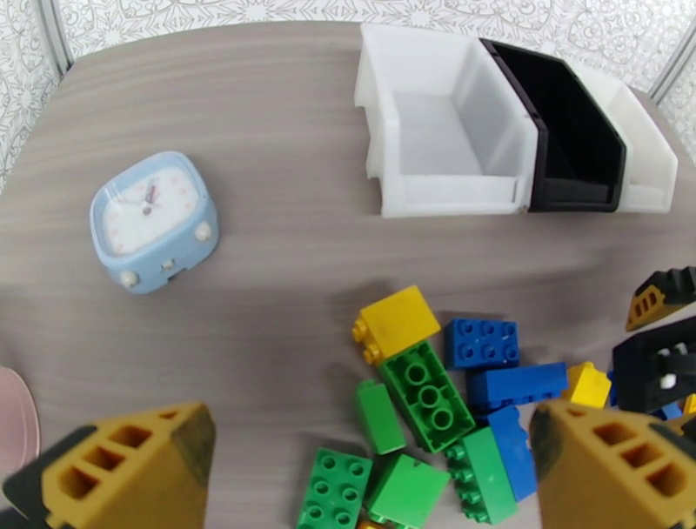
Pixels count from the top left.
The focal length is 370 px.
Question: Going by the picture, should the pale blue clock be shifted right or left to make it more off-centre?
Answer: left

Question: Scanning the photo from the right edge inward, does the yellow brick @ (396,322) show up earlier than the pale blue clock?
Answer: yes

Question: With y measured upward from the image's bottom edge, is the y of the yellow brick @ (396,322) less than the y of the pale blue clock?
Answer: yes

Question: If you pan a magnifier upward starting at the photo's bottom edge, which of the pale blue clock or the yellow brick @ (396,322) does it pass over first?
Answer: the yellow brick

